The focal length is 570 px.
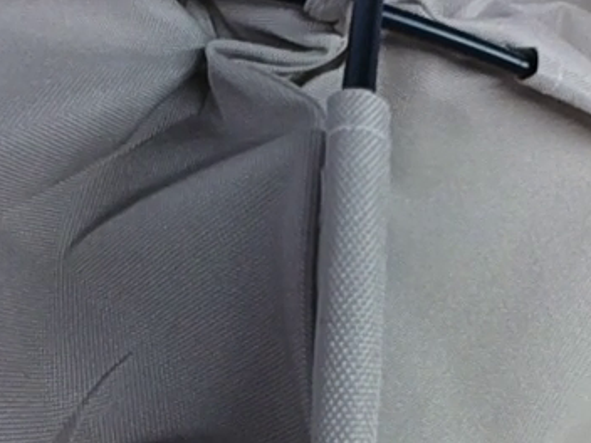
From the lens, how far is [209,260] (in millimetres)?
129

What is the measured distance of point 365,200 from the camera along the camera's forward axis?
7.9 cm

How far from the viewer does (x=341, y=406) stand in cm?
7.0

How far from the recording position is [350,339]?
7.3 cm

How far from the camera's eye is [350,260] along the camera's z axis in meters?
0.08

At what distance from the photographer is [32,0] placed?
0.12 m

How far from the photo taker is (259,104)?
0.464ft

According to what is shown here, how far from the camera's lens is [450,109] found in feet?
0.46
